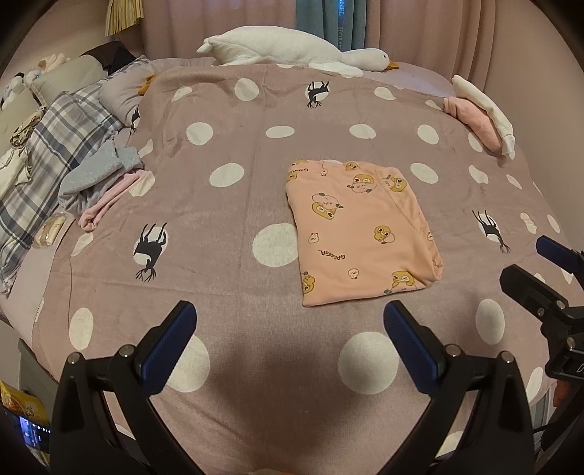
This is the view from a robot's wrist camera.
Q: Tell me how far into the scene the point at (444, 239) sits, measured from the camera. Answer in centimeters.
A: It's 29.3 cm away.
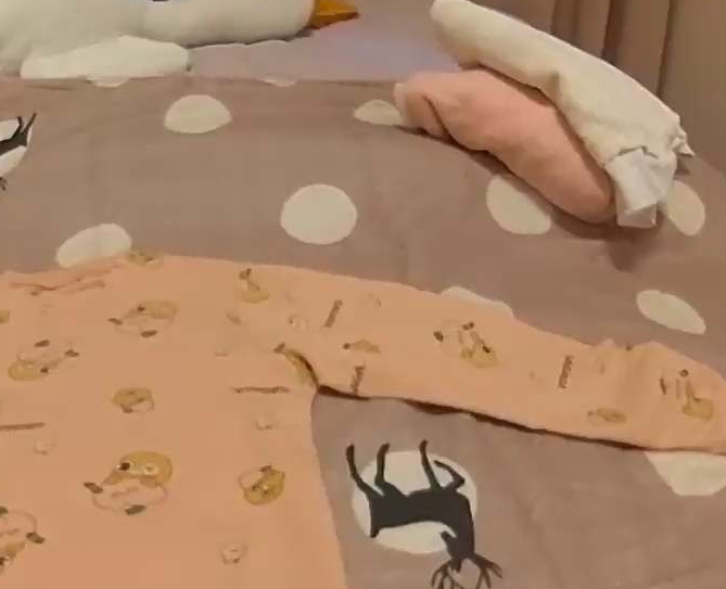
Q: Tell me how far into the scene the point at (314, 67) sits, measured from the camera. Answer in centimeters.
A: It's 87.1 cm away.
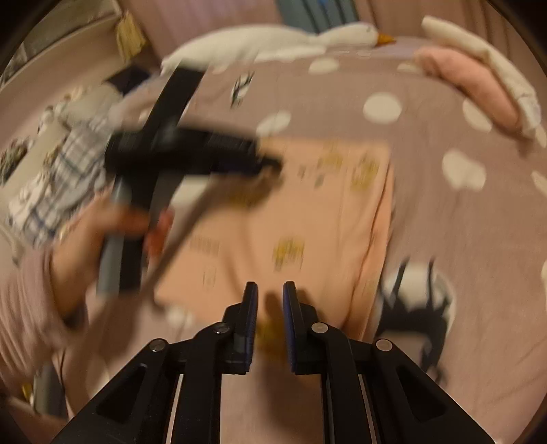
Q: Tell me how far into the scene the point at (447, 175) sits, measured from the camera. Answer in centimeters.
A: It's 16.9 cm away.
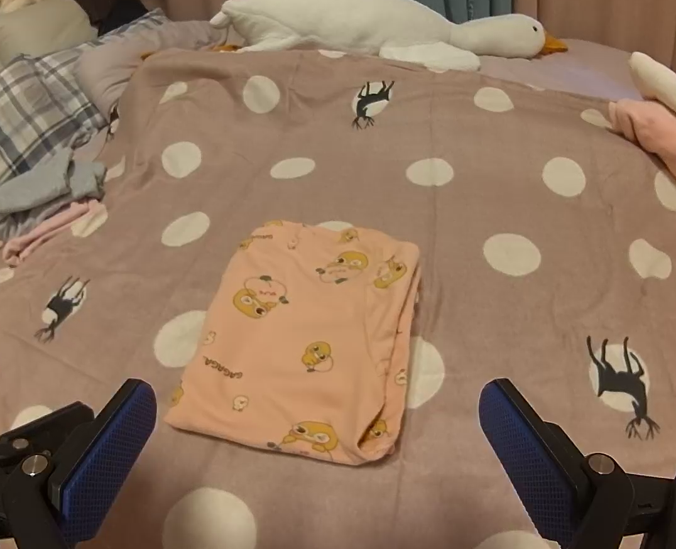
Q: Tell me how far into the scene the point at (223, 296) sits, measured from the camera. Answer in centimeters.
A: It's 33.6 cm away.
